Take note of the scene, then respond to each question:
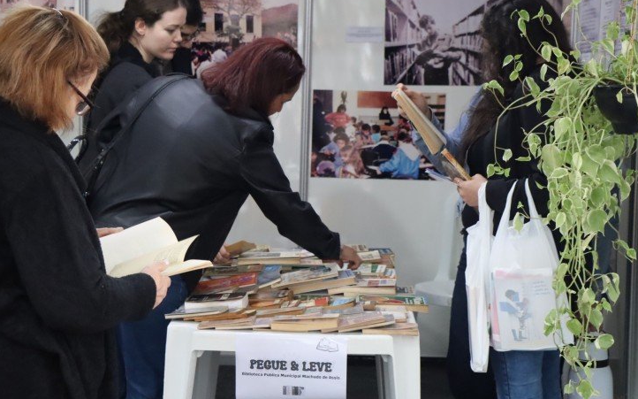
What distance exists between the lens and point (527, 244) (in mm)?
2245

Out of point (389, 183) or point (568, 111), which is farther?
point (389, 183)

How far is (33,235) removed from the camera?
1.53 meters

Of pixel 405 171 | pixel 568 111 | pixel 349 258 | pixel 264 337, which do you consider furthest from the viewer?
pixel 405 171

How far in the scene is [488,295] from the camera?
7.63 feet

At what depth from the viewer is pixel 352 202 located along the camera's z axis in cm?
426

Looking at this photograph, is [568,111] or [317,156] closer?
[568,111]

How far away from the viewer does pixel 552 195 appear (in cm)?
144

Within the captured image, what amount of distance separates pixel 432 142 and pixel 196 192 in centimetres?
73

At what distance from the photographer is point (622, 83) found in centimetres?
139

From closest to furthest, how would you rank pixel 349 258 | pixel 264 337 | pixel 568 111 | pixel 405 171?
pixel 568 111 → pixel 264 337 → pixel 349 258 → pixel 405 171

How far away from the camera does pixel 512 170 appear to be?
2487 mm

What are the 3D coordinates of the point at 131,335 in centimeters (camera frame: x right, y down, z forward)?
(-55, 40, 256)

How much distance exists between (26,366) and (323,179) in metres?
2.73

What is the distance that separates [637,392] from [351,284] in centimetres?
120

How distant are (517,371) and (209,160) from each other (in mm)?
1044

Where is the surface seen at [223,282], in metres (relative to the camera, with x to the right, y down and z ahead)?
(-0.29, 0.25, 2.61)

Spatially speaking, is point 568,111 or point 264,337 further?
point 264,337

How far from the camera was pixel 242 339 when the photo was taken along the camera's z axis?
221 cm

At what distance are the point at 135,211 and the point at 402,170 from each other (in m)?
1.99

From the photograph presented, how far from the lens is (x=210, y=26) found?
13.7ft

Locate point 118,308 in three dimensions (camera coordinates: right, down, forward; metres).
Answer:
(-0.38, 0.21, 1.66)

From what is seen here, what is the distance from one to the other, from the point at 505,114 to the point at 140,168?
1058 millimetres
